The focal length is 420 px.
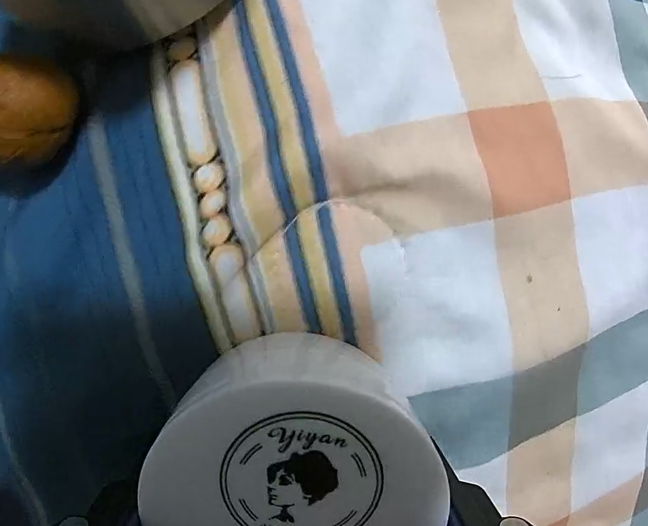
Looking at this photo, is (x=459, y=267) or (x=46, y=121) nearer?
(x=46, y=121)

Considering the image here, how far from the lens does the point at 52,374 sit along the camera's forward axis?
0.349ft

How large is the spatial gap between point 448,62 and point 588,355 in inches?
4.12

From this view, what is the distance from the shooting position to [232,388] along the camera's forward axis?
7.0 centimetres

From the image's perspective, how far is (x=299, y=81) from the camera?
0.353ft

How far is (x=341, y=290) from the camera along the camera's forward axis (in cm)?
11.3

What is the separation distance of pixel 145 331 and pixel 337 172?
68 mm

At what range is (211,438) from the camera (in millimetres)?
71

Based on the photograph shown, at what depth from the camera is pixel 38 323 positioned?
0.105 meters

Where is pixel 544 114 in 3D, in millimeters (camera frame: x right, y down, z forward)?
(69, -49, 114)

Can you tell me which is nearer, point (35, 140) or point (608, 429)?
point (35, 140)

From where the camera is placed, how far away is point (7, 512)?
0.105 metres

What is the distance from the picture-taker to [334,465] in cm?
7.2

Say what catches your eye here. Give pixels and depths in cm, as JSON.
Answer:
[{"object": "plaid quilt", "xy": [568, 179], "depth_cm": 11.6}, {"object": "white cream jar", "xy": [296, 478], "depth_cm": 7.2}]

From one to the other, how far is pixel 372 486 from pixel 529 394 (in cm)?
7.5

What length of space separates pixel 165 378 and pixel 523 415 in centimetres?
11.4

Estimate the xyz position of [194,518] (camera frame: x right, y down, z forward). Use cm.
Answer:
(-2.6, 5.2, 7.2)
